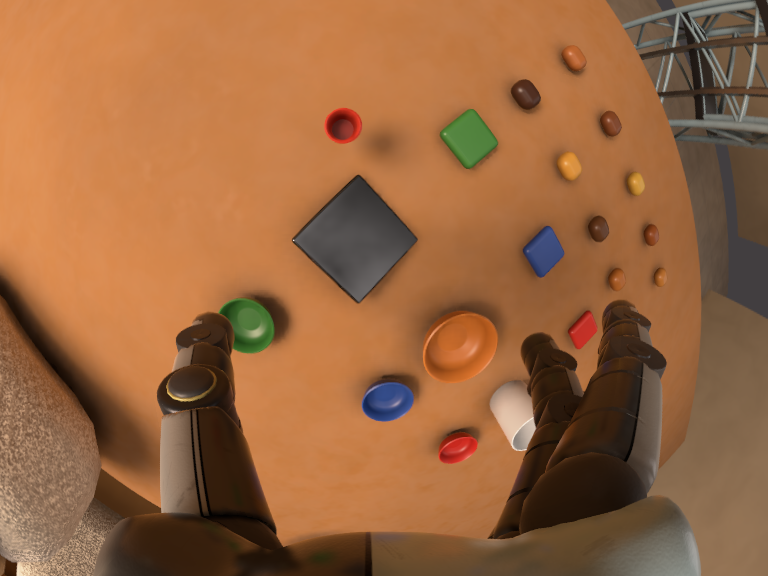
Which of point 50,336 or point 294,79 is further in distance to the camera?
point 50,336

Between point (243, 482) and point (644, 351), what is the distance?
124mm

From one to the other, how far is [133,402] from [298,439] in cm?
29.0

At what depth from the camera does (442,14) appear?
251 mm

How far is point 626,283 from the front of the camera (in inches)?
16.88

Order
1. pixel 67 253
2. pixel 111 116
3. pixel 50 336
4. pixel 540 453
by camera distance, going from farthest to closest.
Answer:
pixel 50 336
pixel 67 253
pixel 111 116
pixel 540 453

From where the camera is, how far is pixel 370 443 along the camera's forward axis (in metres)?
0.45

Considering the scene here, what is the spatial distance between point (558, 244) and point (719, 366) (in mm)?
2817

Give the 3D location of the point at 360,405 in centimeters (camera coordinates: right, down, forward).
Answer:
(-3.4, 16.8, 41.3)

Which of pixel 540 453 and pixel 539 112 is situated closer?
pixel 540 453

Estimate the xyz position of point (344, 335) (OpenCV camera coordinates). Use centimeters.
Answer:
(-4.9, 5.9, 37.1)

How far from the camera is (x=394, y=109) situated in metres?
0.29

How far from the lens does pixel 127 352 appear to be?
328mm

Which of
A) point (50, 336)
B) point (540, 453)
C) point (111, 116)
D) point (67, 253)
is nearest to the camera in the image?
point (540, 453)

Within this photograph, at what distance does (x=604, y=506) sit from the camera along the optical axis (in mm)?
29

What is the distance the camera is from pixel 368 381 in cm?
40.0

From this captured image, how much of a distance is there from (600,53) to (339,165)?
443mm

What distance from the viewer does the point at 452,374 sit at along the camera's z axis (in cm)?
38.3

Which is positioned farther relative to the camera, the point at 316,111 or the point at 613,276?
the point at 613,276

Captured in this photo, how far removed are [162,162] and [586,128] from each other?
0.55 m

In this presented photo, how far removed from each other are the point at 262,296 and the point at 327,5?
0.35m

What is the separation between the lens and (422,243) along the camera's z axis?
1.136 ft

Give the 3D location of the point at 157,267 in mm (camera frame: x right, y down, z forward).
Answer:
(-277, -25, 301)
